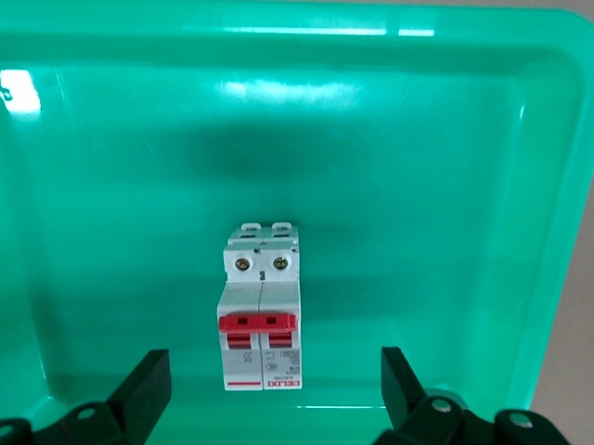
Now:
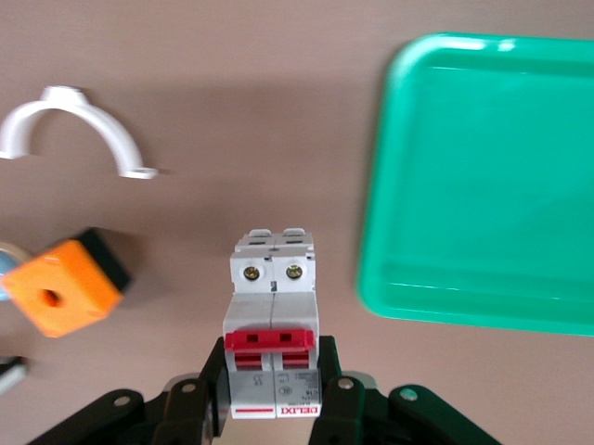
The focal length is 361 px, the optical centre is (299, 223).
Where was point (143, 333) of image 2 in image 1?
out of view
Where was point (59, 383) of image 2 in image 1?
out of view
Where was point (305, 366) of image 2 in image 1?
moved
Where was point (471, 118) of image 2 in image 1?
[93, 143]
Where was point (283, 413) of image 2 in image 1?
moved
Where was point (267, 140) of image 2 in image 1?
out of view
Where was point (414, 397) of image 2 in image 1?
on the gripper
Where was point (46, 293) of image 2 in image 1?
out of view
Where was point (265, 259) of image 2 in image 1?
moved
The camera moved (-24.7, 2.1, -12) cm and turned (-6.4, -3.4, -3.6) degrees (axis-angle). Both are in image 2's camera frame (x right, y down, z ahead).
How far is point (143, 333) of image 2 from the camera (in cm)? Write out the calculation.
In image 1: out of view, so can't triangulate
Depth by eye ≈ 44.0 cm
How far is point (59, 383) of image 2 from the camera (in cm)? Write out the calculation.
In image 1: out of view, so can't triangulate
Depth by eye ≈ 48.7 cm
